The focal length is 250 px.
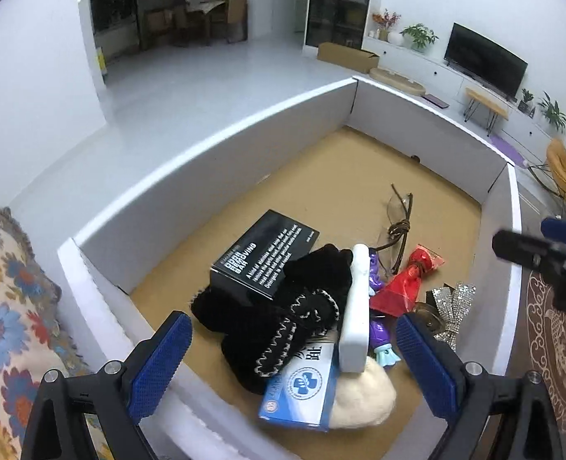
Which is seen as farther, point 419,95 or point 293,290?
point 419,95

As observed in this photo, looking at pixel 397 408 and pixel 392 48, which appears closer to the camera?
pixel 397 408

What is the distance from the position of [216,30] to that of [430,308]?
4.473 metres

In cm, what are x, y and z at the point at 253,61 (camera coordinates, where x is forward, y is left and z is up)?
(246.2, 35.3, 195.4)

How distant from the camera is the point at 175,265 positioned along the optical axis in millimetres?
250

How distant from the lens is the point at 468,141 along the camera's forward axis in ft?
1.019

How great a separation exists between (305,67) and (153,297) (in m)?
2.782

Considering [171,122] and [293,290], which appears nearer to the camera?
[293,290]

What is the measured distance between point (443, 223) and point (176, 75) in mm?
2959

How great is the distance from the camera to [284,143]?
32.9cm

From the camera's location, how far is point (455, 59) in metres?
1.791

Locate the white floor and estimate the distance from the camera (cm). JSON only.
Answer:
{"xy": [199, 93], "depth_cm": 190.2}

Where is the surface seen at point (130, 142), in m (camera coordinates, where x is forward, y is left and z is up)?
(1.474, 1.066, 0.624)

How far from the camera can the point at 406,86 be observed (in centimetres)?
202.8

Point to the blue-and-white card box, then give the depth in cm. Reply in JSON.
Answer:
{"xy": [297, 389], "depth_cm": 12.9}

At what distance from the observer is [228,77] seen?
2.129 metres

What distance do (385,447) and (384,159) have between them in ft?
1.275

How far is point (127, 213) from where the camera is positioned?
7.48 inches

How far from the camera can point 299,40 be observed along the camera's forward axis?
121.01 inches
